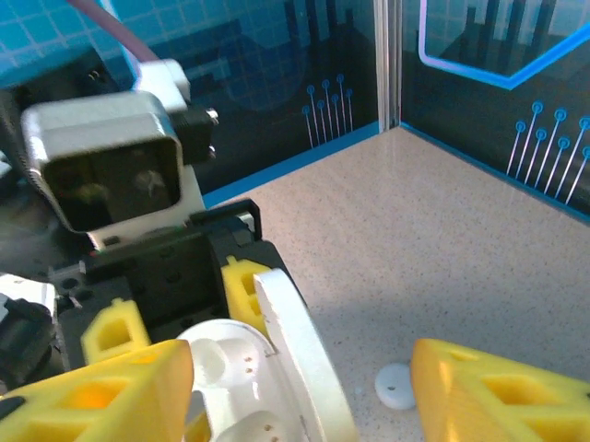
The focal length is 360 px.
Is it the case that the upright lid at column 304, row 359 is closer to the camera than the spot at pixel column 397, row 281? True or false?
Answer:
True
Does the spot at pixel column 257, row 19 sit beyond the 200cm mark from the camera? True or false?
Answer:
False
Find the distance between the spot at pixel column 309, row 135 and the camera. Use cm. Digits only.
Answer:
82.5
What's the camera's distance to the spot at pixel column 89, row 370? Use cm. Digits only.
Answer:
7.3
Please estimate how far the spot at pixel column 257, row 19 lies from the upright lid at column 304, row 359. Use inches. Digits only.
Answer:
27.1
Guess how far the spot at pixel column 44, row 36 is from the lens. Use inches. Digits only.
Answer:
20.7
